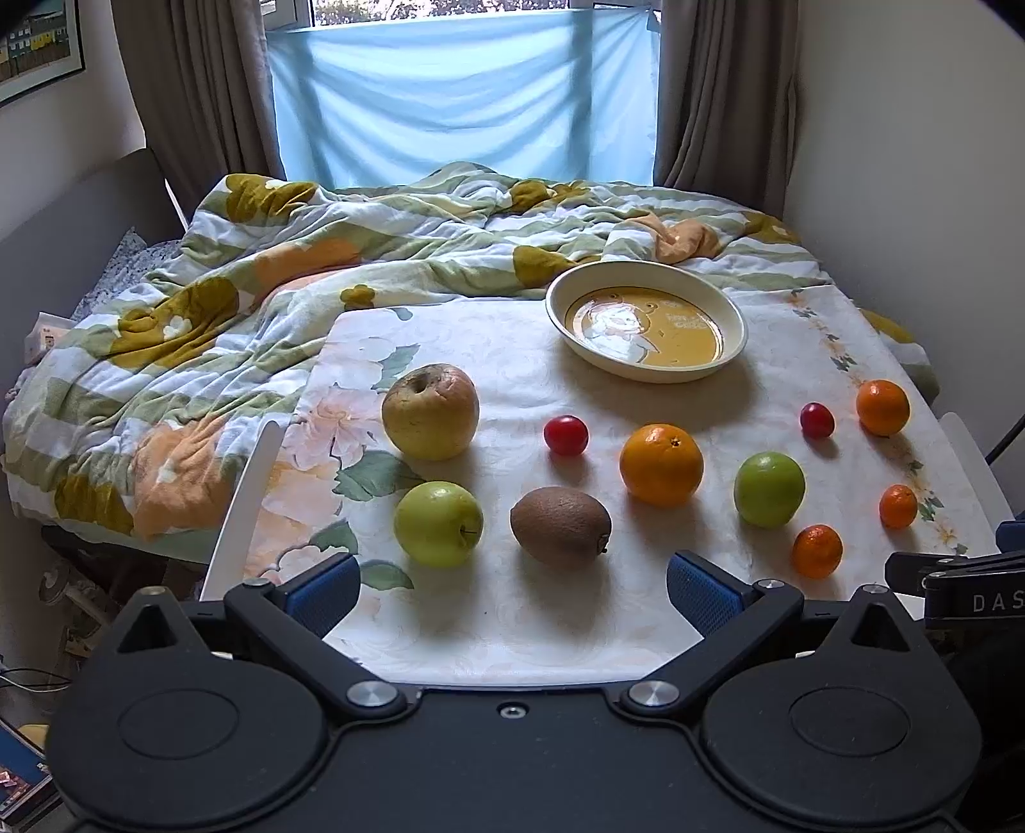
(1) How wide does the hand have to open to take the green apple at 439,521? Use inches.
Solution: ~2.0 in
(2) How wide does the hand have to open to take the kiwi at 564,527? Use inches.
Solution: ~2.4 in
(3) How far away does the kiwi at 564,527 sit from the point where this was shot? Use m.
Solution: ~0.269 m
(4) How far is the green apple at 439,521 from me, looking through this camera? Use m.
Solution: ~0.270 m
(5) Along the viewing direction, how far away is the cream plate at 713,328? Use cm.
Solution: ~44.6 cm
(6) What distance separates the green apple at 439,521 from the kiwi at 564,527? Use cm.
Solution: ~7.1 cm
